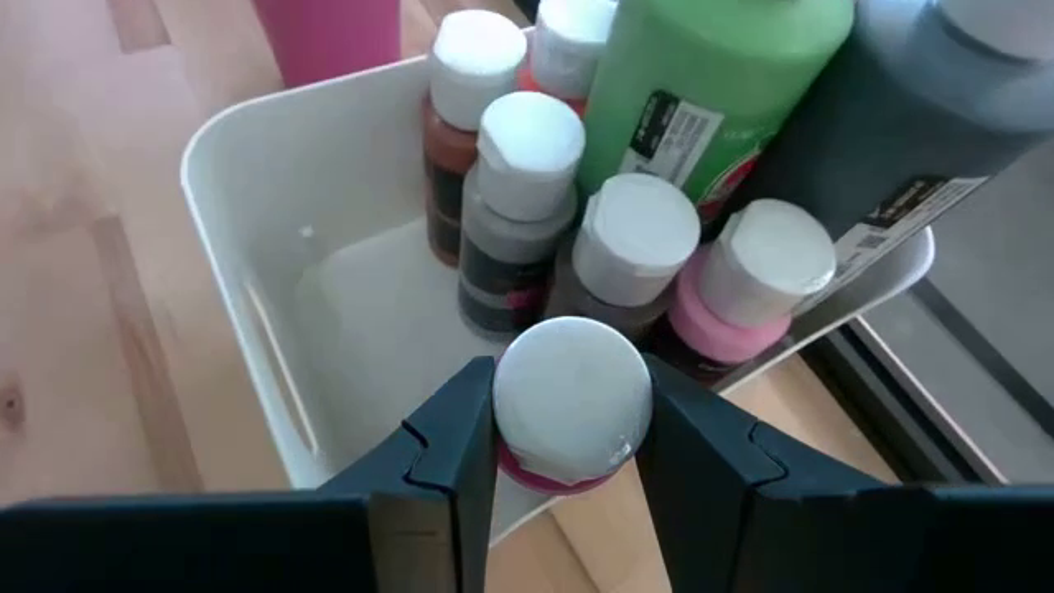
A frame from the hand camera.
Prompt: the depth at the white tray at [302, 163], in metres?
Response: I'd say 0.178 metres.

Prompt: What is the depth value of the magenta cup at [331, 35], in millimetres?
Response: Looks like 226 millimetres.

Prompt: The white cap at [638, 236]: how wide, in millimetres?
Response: I'd put it at 26 millimetres.

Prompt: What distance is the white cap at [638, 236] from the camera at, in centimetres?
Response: Roughly 12.3 centimetres from the viewpoint.

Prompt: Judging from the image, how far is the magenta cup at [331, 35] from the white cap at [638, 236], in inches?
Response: Looks like 6.9 inches.

